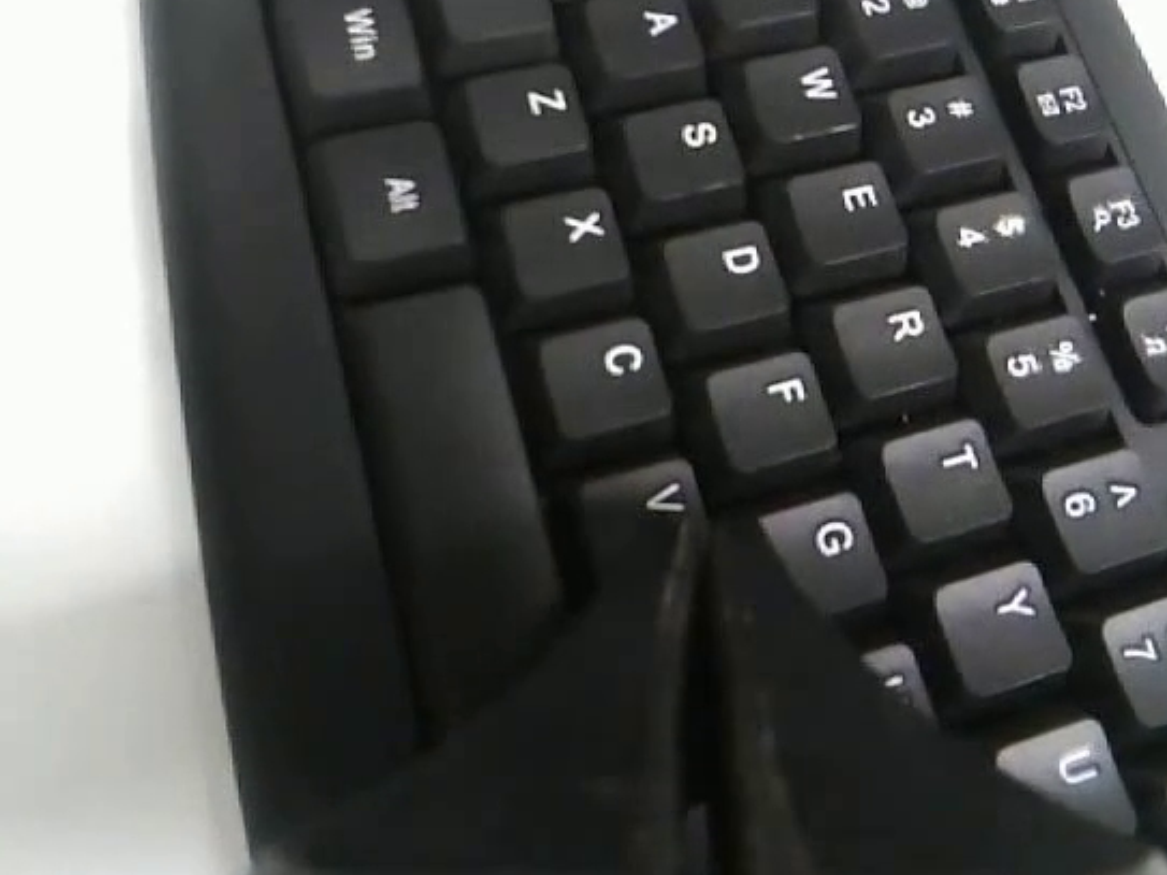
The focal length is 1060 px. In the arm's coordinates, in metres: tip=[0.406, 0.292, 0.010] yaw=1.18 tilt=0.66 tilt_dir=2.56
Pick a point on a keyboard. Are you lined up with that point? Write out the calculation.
Keyboard: pixel (604, 213)
Where the gripper would land if it went straight down: (695, 652)
Offset right in the picture ≈ -0.012 m
Offset up in the picture ≈ 0.056 m
Picture right, in the arm's axes = (cos(yaw), sin(yaw)) = (cos(1.18), sin(1.18)) = (0.381, 0.925)
Picture up, in the arm's axes = (-sin(yaw), cos(yaw)) = (-0.925, 0.381)
Move = offset right × picture right + offset up × picture up = -0.012 × (0.381, 0.925) + 0.056 × (-0.925, 0.381) = (-0.056, 0.010) m
Target = tip + move = (0.406, 0.292) + (-0.056, 0.010) = (0.350, 0.302) m
Length of the move = √((-0.056)² + 0.010²) = 0.057 m
Lined up (within 0.02 m)? 0.057 ≥ 0.02, so no
